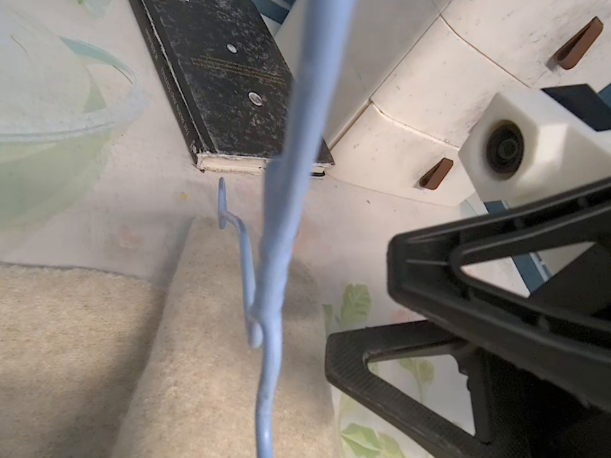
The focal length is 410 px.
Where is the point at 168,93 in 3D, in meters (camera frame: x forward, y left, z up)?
(0.348, 0.114, 0.101)

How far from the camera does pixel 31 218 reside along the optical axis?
220 millimetres

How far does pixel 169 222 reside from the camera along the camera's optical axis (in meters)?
0.277

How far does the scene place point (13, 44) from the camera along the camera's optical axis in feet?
0.915

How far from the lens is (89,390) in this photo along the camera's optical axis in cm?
17.7

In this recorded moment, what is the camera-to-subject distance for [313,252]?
0.358 metres

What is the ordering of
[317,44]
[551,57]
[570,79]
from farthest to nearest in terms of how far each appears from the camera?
1. [570,79]
2. [551,57]
3. [317,44]

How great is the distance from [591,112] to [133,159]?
0.254 m

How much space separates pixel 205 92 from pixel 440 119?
9.18 inches

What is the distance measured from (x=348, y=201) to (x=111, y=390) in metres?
0.306

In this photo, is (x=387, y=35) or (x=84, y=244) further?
(x=387, y=35)

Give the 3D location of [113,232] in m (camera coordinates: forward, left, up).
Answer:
(0.246, 0.119, -0.003)

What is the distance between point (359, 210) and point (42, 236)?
30.1cm

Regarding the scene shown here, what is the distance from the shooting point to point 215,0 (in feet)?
1.446

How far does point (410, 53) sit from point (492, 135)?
0.769 feet

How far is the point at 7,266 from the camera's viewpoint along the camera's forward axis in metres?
0.196

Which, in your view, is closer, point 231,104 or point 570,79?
point 231,104

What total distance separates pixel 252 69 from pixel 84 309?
0.279 m

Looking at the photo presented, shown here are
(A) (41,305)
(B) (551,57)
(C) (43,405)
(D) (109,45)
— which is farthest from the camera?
(B) (551,57)

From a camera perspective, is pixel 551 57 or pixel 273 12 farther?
pixel 273 12

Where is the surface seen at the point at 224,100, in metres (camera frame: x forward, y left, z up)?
(0.359, 0.070, 0.098)

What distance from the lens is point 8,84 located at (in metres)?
0.259

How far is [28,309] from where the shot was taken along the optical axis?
0.189 meters
